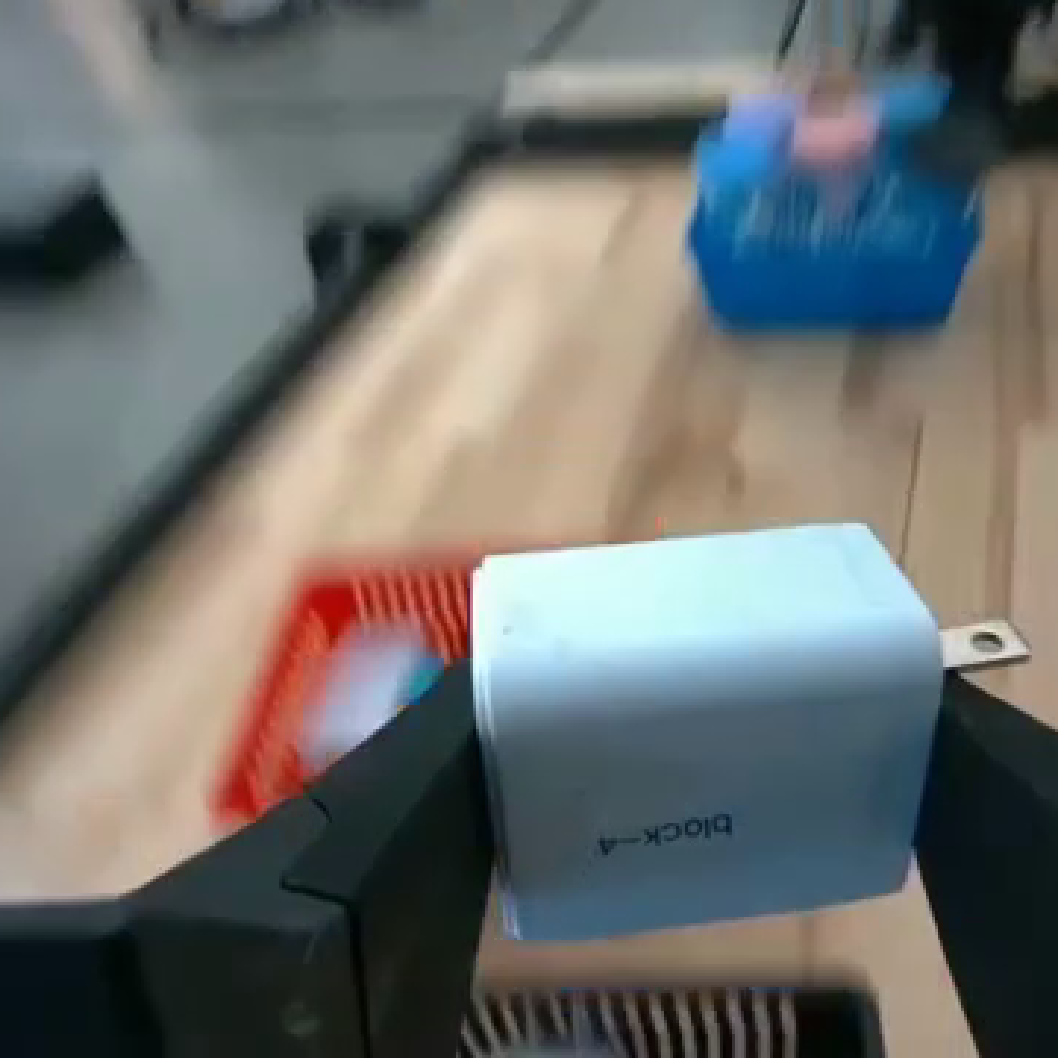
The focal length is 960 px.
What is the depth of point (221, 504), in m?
0.499
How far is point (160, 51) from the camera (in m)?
3.931
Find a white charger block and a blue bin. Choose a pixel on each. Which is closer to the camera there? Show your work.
White charger block: pixel (709, 665), depth ≈ 8.4 cm
Blue bin: pixel (827, 254), depth ≈ 48.6 cm
Compare the depths: 8.4 < 48.6
Closer: white charger block
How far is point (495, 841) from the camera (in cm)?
9.4
